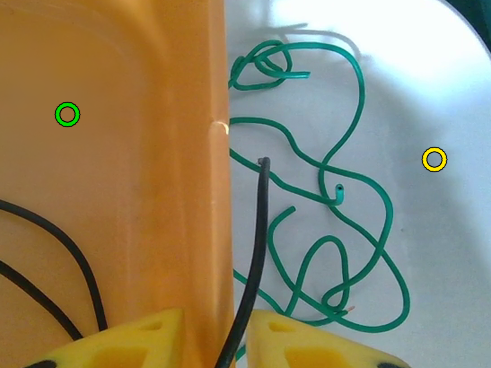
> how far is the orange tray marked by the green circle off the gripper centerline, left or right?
Roughly 62 mm left for the orange tray marked by the green circle.
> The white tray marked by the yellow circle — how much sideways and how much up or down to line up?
127 mm right and 3 mm up to line up with the white tray marked by the yellow circle.
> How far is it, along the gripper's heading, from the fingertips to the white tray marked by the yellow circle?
Estimated 124 mm.
